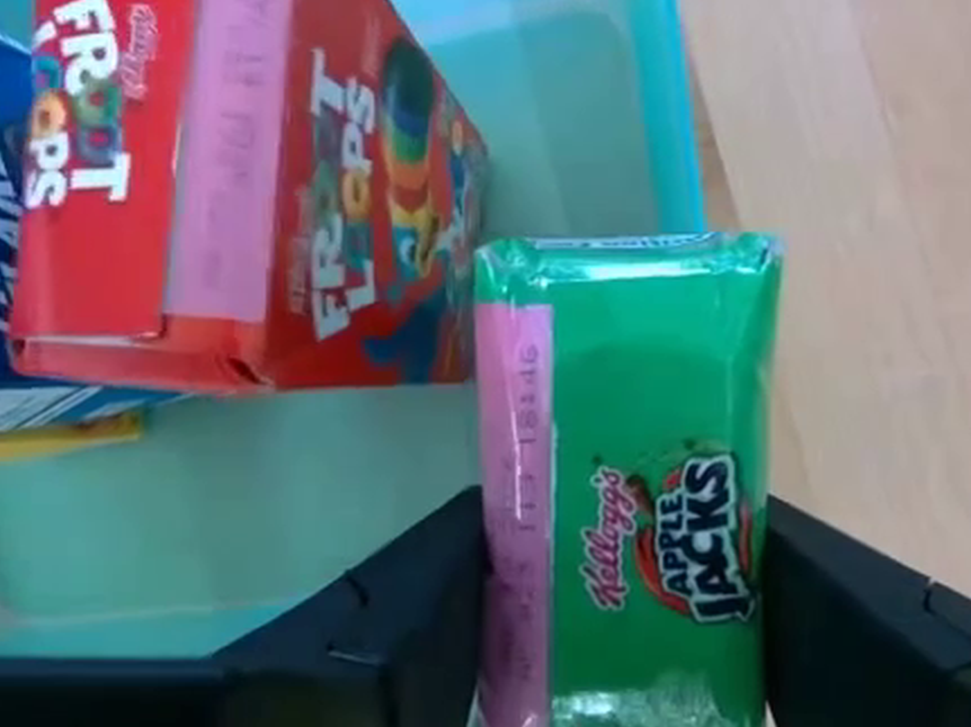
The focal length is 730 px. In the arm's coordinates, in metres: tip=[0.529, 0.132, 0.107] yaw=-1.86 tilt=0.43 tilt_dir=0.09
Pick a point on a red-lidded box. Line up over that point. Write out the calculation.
Red-lidded box: pixel (257, 149)
Spot straight below the gripper: (610, 519)
Offset right in the picture ≈ -0.045 m
Offset up in the picture ≈ 0.051 m
Picture right, in the arm's axes = (cos(yaw), sin(yaw)) = (cos(-1.86), sin(-1.86)) = (-0.285, -0.958)
Picture up, in the arm's axes = (-sin(yaw), cos(yaw)) = (0.958, -0.285)
Move = offset right · picture right + offset up · picture up = -0.045 · (-0.285, -0.958) + 0.051 · (0.958, -0.285) = (0.062, 0.029) m
New position = tip + move = (0.529, 0.132) + (0.062, 0.029) = (0.591, 0.161) m
Length of the move = √(0.062² + 0.029²) = 0.068 m
Already lined up (within 0.02 m)? 0.068 ≥ 0.02, so no
